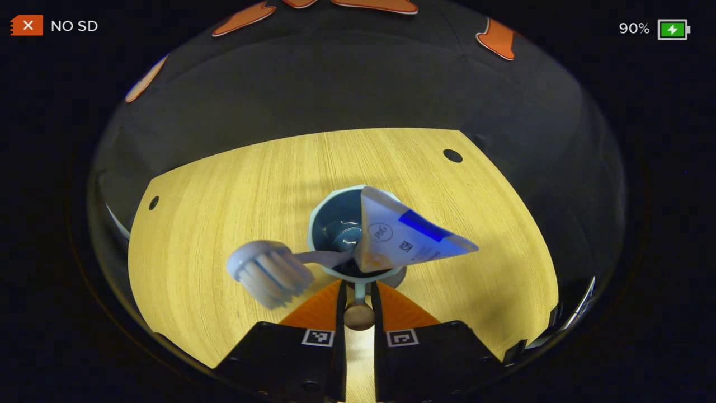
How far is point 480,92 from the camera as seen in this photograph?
9.38 inches

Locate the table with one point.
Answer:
(224, 178)

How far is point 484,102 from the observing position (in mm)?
251
